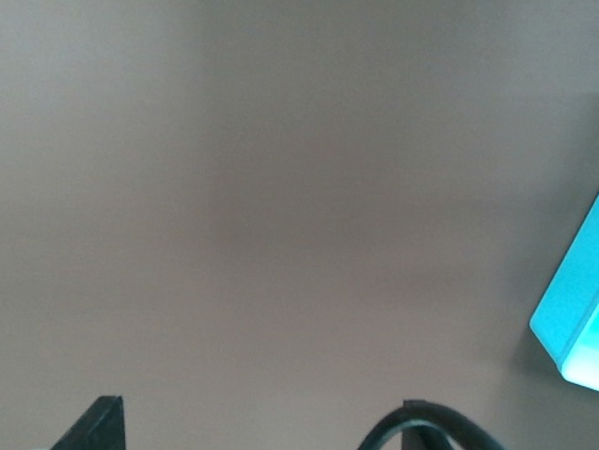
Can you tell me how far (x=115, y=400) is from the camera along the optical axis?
145mm

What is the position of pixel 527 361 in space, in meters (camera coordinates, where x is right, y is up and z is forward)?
(0.271, -0.162, 0.557)

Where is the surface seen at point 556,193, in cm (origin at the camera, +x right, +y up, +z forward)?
(27.6, 3.4, 50.8)

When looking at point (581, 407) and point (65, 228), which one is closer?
point (65, 228)

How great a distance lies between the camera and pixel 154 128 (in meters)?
0.489

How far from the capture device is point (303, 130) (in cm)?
48.9

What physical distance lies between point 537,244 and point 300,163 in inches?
10.87

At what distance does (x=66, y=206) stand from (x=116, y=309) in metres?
0.128

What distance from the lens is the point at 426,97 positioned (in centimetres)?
48.1

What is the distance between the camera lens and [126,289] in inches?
21.04

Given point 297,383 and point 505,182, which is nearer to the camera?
point 505,182

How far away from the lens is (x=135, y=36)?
1.531ft

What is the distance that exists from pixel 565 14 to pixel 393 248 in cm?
28.4

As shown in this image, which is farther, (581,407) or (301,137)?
(581,407)

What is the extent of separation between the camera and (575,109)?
0.485 meters

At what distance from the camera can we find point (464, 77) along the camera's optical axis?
47.6 centimetres

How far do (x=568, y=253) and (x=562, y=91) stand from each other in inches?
6.98

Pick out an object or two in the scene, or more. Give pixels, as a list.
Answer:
- black cable (428, 413)
